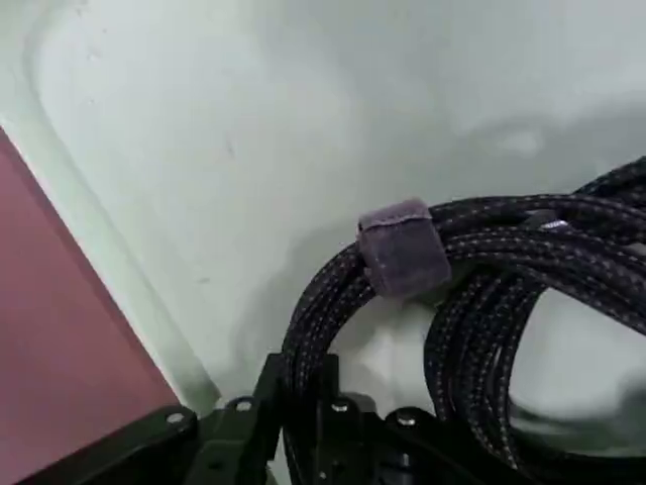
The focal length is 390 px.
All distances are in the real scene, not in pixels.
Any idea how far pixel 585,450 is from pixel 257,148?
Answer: It's about 16.3 cm.
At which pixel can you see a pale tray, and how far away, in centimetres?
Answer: 201,120, 14.4 cm
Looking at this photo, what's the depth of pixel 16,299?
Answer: The camera is 15.3 cm from pixel 16,299.
